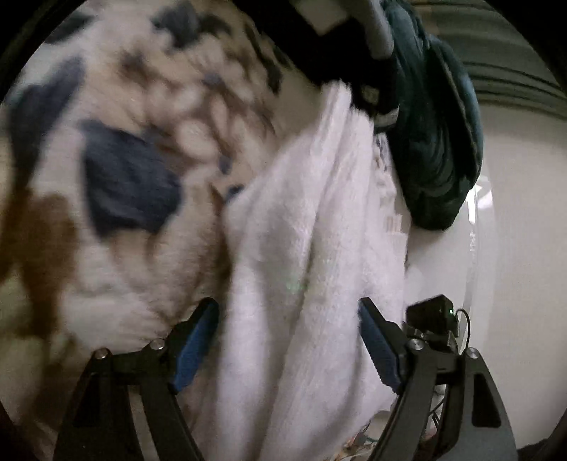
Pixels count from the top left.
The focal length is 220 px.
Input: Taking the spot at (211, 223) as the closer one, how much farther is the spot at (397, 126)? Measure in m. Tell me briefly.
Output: I'd say 0.263 m.
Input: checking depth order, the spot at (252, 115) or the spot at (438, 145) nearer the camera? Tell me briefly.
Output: The spot at (252, 115) is closest.
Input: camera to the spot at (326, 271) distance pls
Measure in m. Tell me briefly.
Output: I'd say 0.101 m.
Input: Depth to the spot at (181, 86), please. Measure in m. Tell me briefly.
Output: Its depth is about 0.084 m.
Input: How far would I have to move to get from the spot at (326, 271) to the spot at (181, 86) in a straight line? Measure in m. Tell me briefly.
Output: 0.123 m or so.
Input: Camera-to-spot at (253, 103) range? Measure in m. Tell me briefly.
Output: Approximately 0.127 m.
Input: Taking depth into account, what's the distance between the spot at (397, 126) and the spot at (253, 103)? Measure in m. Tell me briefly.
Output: Somewhere around 0.389 m.
